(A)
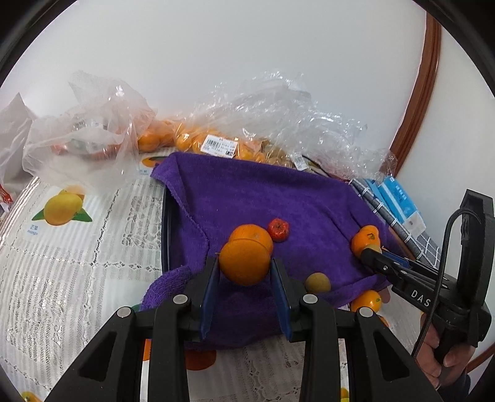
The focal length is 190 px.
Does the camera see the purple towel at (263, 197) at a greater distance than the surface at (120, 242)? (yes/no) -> Yes
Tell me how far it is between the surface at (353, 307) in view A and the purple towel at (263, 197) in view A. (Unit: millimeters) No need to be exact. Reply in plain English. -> Around 183 millimeters.
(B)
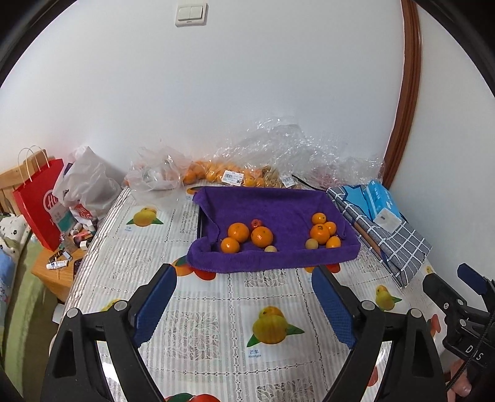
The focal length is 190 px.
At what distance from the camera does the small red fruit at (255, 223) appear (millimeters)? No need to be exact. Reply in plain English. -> That's 389 millimeters.
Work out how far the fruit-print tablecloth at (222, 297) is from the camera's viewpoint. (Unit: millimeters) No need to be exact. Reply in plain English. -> Maybe 279 millimeters.
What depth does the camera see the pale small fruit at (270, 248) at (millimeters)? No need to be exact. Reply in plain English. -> Close to 337 millimeters.
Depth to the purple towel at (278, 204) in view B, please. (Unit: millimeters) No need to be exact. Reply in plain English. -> Estimated at 479 millimeters.
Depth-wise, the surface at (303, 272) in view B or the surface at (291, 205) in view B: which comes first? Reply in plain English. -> Closer: the surface at (303, 272) in view B
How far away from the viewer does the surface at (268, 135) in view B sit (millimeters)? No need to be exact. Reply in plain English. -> Looks like 547 millimeters.
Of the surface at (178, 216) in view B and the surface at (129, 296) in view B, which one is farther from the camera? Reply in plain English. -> My answer is the surface at (178, 216) in view B.
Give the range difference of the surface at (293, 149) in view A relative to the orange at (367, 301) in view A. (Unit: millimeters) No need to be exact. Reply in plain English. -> Just about 216 millimeters.
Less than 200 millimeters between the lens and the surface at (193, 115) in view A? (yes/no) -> No
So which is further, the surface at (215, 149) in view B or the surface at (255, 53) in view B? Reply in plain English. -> It's the surface at (215, 149) in view B.
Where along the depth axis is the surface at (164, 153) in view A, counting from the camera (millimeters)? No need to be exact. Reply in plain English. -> Its depth is about 295 millimeters.
